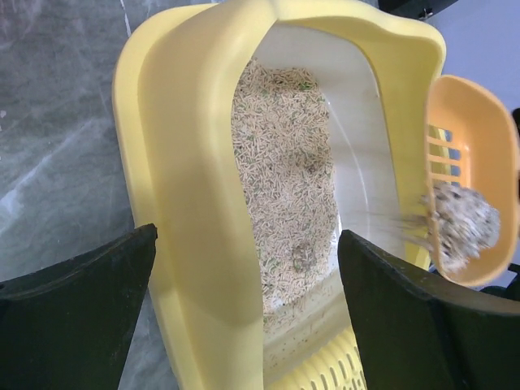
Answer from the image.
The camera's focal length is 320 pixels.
Question: Suppose the scoop at [477, 158] were carried across to the other side of the gripper. Would the gripper then be to the right of it, as the camera sees it?
Answer: yes

Question: To drop the litter box at [374, 61] out of the shot soonest, which way should the camera pan, right or left?
Answer: left

Question: After the wrist spins the camera 360 degrees about its viewing axis, where does the litter box at [374, 61] appear, left or right?
Answer: right

